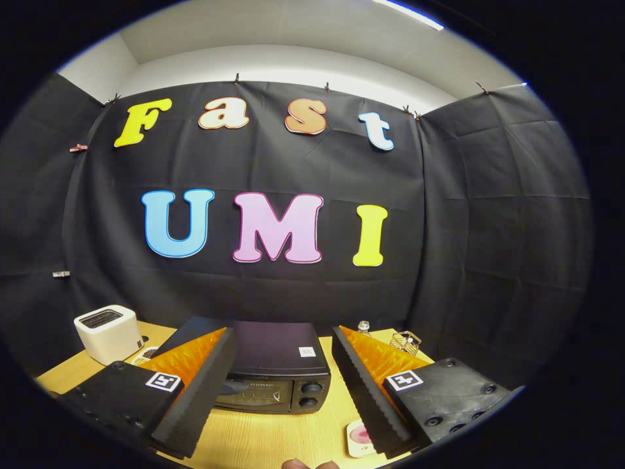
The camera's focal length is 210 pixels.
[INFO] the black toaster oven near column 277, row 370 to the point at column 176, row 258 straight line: 0.69 m
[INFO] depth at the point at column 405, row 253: 1.02 m
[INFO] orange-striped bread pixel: No orange-striped bread visible
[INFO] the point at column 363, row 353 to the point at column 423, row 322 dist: 1.13 m
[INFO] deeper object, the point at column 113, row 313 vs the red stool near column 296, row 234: No red stool in this image
